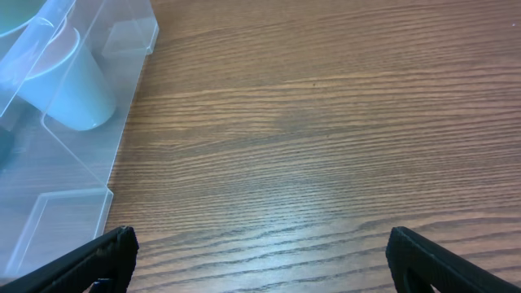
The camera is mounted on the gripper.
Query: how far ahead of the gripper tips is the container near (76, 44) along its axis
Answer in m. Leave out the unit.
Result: 0.145
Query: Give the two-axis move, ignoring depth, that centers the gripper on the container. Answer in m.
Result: left: 0.142, up: 0.058
